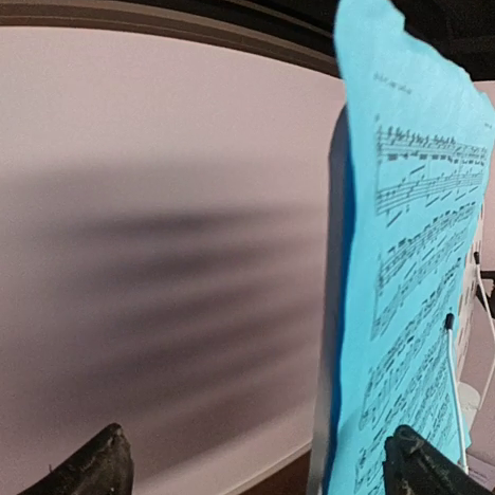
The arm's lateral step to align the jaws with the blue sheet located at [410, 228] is 0.06 m right.
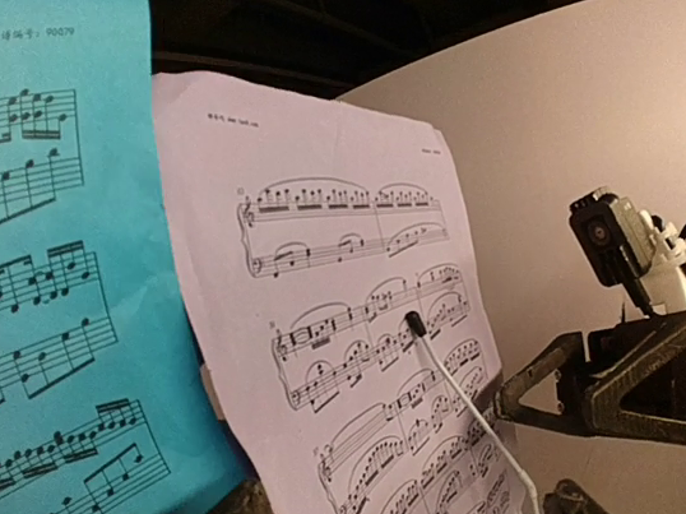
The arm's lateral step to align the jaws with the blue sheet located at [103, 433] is 0.07 m left.
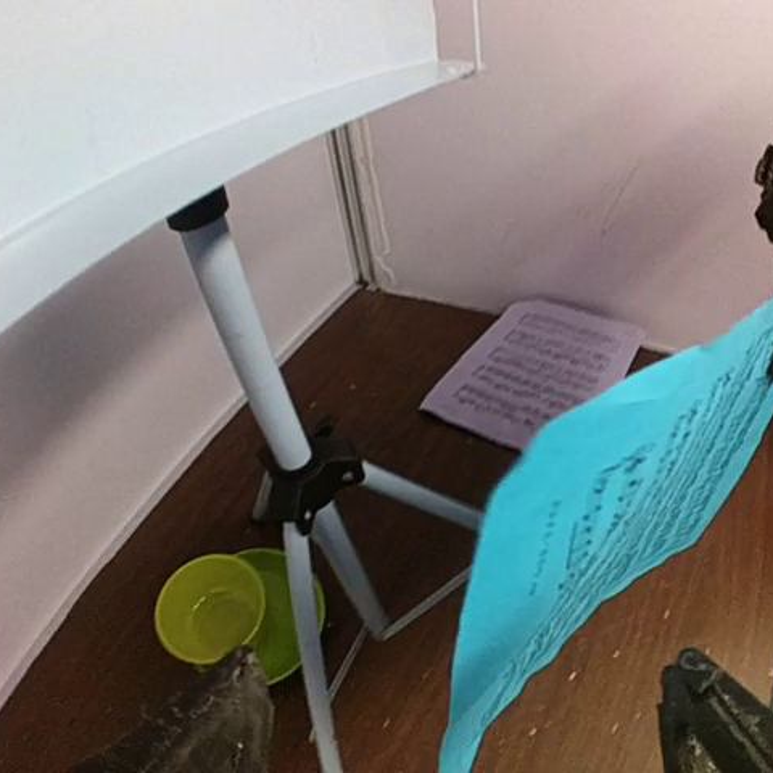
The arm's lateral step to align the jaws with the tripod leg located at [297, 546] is 0.09 m left.
